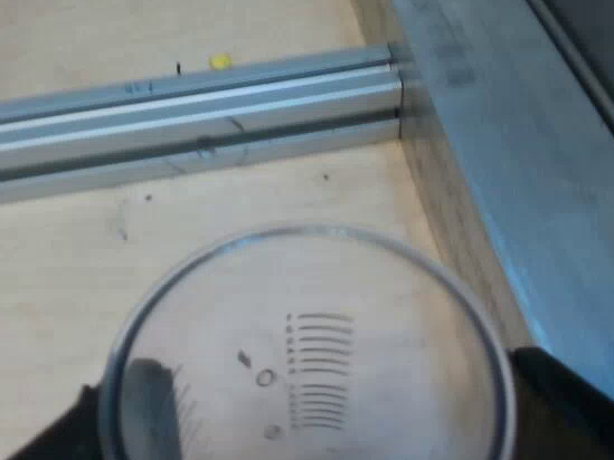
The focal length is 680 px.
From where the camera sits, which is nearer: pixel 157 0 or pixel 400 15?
pixel 400 15

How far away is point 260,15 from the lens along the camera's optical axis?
356mm

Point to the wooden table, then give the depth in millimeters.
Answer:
[47, 274], 255 millimeters

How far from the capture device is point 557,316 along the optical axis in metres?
0.173

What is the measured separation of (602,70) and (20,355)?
8.65 inches

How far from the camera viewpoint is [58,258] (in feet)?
0.851

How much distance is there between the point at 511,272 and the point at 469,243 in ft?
0.096

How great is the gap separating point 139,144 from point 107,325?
7.4cm

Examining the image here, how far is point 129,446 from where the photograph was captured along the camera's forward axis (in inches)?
3.78

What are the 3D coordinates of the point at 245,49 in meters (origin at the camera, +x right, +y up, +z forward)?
(-0.030, 0.088, 0.337)

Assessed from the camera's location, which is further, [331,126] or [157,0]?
[157,0]

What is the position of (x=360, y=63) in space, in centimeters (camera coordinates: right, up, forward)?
(2.2, 6.7, 27.7)

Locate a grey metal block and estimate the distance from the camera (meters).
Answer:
(506, 151), 0.213 meters

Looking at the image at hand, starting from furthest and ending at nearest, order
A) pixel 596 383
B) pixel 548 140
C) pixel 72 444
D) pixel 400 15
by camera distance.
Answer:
pixel 400 15 → pixel 548 140 → pixel 596 383 → pixel 72 444

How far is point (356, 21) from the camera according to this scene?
347 mm

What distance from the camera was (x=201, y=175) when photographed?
284 millimetres

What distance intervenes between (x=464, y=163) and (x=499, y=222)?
2.6 centimetres

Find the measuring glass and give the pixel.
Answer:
[304,352]

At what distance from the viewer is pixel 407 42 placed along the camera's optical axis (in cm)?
25.4

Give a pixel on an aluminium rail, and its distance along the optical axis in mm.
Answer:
(170, 112), 267 mm

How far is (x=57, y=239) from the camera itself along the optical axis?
0.266 meters
